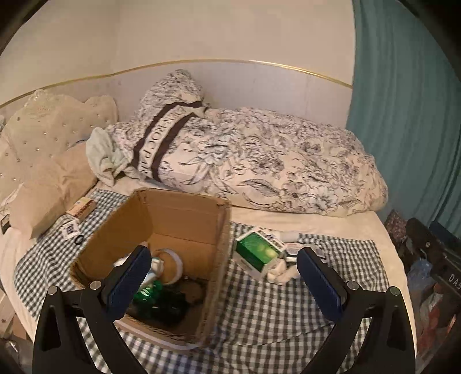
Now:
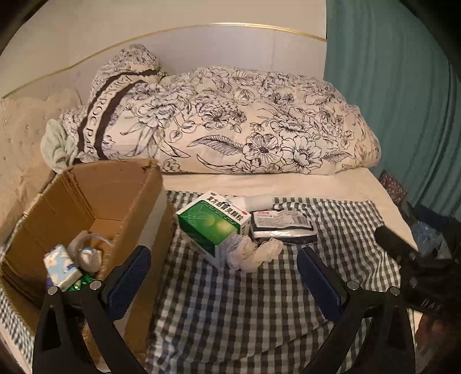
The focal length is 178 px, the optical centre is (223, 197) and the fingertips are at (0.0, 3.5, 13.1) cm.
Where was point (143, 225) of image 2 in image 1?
[217, 248]
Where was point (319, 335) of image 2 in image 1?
[324, 331]
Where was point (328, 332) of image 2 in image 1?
[331, 330]
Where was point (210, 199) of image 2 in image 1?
[259, 232]
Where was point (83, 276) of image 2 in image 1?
[155, 281]
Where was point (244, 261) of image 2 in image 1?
[279, 276]
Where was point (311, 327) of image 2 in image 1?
[319, 325]
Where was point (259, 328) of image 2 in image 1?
[285, 323]
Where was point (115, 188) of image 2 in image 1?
[185, 214]
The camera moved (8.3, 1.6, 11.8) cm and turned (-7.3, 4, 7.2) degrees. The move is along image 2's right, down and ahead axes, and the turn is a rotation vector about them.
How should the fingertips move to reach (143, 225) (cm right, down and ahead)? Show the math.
Same point in image 1: (217, 248)
Lens distortion: too large to triangulate
Depth: about 18.8 cm
Right of the camera: about -9.2 cm
Down from the camera: about 3.2 cm
Offset = (right, down, depth) - fingertips = (-9.2, 3.2, 18.8) - (0.0, 3.5, 13.1) = (-9.2, -0.3, 5.7) cm
Between the fingers? no
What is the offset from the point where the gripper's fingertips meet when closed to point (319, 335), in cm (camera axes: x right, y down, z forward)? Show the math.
Same point in image 1: (324, 331)
Lens distortion: too large to triangulate
Depth: about 17.1 cm
Right of the camera: about 14.0 cm
Down from the camera: about 20.2 cm
Offset = (right, down, depth) - fingertips = (14.0, 20.2, 17.1) - (0.0, 3.5, 13.1) = (14.0, 16.7, 4.0) cm
Between the fingers? no
